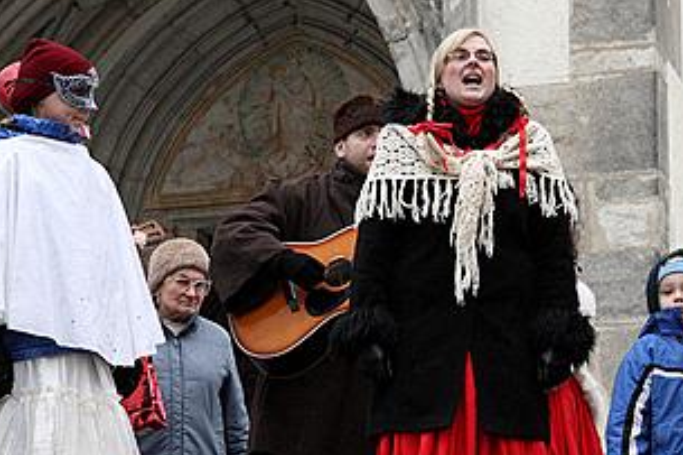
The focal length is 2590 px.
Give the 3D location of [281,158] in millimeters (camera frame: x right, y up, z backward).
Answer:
(-389, 448, -16744)

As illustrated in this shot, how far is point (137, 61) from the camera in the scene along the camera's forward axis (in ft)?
54.4

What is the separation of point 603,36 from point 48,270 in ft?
20.6

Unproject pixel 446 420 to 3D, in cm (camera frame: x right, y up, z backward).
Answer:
(29, -54, -725)

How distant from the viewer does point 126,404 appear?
8.39m

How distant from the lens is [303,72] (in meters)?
16.9

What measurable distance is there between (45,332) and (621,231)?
6.07 m

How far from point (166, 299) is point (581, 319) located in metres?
2.00

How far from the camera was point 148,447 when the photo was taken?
8.86 m

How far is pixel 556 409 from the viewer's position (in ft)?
24.7

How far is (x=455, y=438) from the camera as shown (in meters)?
7.27

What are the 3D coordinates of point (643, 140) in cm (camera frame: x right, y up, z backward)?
(149, 43, -1275)

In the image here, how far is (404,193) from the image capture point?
753cm

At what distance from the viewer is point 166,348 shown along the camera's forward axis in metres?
9.01

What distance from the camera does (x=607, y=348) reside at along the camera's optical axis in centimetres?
1246
